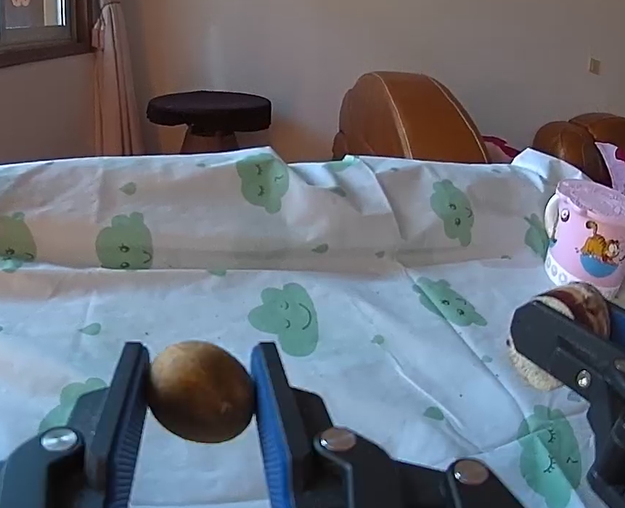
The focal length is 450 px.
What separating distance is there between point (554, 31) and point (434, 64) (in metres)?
0.856

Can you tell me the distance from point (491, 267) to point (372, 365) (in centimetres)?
18.9

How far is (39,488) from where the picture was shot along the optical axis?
0.056 meters

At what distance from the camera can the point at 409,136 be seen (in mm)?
1244

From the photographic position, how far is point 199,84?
232.7 centimetres

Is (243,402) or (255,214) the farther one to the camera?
(255,214)

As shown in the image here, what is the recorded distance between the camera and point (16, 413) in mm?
174

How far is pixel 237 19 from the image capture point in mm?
2168

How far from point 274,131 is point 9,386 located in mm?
2392

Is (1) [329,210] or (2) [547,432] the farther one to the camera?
(1) [329,210]

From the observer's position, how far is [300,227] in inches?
13.75

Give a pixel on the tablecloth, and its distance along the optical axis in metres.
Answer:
(139,298), 0.277 metres

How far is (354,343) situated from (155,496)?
0.496 feet

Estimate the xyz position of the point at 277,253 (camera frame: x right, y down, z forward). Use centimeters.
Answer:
(-2.7, -0.1, 33.9)

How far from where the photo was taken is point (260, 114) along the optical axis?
196.4 centimetres

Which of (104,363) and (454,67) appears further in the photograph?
(454,67)

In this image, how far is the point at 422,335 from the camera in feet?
0.926

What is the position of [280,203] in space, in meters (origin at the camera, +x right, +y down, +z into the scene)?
(-0.025, -0.040, 0.356)
